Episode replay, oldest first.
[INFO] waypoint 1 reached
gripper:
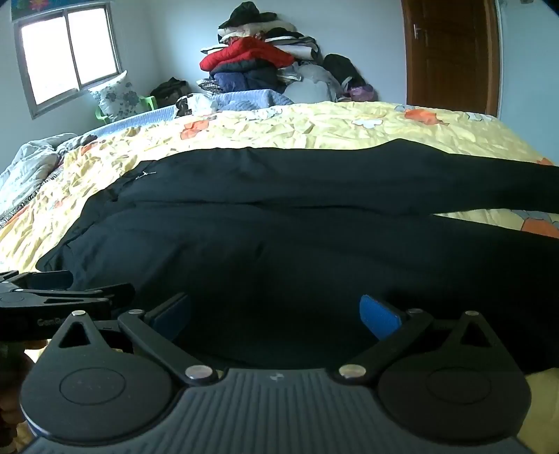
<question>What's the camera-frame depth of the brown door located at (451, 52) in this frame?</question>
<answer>1.52m</answer>
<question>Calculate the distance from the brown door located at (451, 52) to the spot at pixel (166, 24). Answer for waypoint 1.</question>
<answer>2.95m</answer>
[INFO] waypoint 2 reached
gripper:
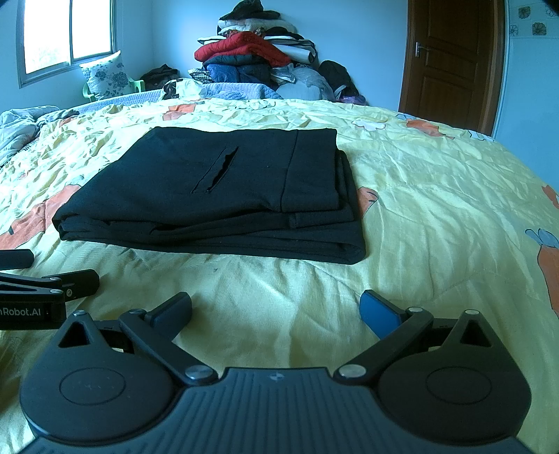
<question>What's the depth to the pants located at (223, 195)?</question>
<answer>0.19m</answer>
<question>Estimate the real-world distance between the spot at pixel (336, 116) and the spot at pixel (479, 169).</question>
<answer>0.30m</answer>
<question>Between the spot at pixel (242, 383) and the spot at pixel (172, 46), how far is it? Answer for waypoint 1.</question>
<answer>3.25m</answer>
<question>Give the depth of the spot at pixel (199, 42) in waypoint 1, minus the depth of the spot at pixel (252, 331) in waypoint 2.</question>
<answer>1.99m</answer>
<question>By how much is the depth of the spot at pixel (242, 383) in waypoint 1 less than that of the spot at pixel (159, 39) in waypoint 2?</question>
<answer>2.00m</answer>
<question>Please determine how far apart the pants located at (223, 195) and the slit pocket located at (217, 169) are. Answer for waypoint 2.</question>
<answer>0.05m</answer>
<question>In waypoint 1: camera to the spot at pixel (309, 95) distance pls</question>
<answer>1.75m</answer>
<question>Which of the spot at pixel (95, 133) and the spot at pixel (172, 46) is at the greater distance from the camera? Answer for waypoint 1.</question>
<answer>The spot at pixel (172, 46)</answer>
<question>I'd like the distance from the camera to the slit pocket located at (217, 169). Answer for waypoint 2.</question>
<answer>0.23m</answer>
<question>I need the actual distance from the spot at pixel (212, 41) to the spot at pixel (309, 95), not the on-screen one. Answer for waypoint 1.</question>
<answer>1.37m</answer>
